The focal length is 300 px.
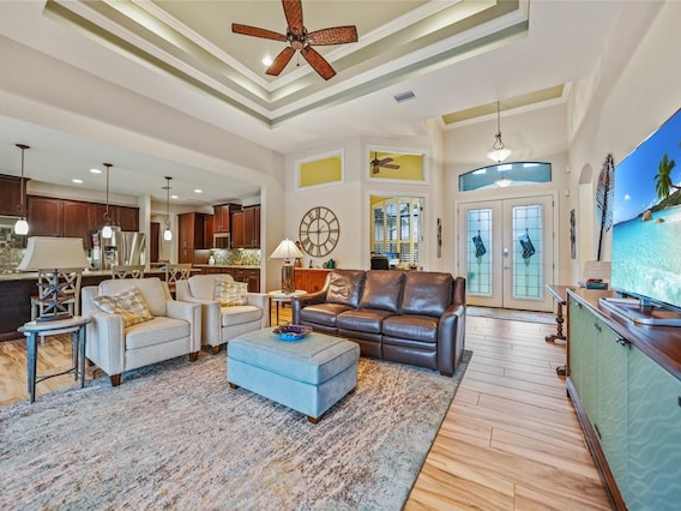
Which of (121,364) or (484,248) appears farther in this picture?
(484,248)

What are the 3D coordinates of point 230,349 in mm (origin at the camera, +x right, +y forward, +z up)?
(-915, 2535, -784)

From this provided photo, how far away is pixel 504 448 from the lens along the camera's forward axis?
72.6 inches

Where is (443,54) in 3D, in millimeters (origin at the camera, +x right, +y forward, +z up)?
(1170, 3450, 2292)

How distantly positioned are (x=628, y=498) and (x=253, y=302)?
3633mm

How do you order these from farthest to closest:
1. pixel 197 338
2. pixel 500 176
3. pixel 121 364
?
pixel 500 176 > pixel 197 338 > pixel 121 364

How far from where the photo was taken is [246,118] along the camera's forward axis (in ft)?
15.9

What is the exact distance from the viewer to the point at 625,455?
122 cm

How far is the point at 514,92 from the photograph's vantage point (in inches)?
158

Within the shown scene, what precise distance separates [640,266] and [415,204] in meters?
5.89

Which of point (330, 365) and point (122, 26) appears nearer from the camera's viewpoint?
point (330, 365)

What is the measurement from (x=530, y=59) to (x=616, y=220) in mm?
2347

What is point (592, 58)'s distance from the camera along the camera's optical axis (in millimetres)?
3302

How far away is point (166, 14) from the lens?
3420mm

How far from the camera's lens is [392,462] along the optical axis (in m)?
1.70

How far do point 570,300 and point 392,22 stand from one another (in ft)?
11.6

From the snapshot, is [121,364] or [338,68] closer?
[121,364]

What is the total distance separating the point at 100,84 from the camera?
369 cm

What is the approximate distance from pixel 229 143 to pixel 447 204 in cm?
462

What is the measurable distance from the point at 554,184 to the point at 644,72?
369 cm

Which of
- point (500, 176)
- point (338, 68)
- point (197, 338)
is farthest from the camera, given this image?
point (500, 176)

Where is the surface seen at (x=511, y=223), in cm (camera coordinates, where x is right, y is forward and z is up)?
(348, 614, 65)

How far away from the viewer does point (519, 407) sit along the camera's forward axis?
2.32 metres
